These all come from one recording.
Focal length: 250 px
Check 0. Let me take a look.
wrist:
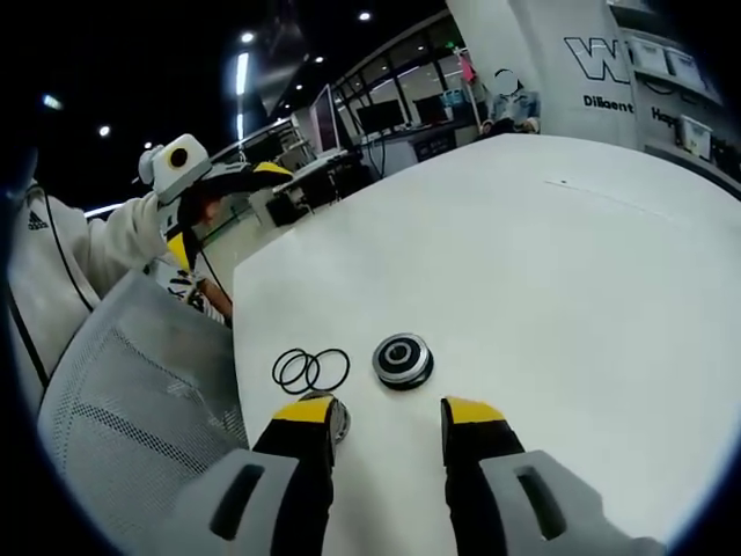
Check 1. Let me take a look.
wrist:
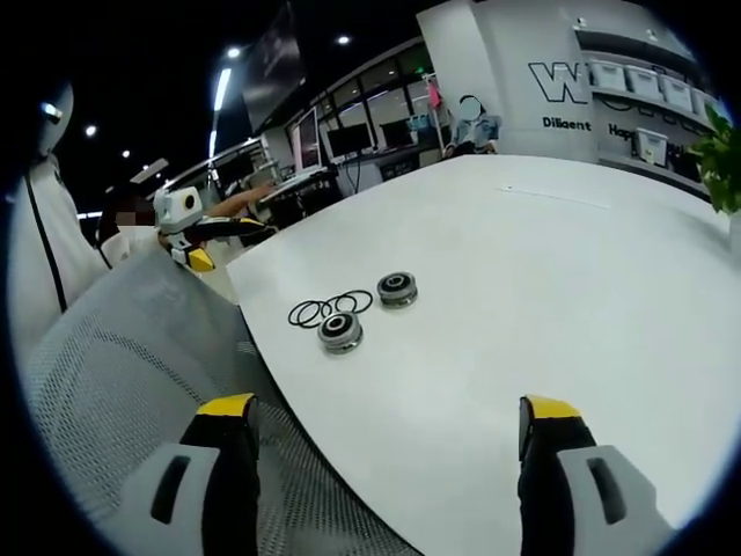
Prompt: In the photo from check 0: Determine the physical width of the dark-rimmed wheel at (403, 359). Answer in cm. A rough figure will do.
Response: I'd estimate 4 cm.

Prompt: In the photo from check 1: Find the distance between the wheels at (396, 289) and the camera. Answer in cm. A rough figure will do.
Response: The camera is 25 cm from the wheels at (396, 289).

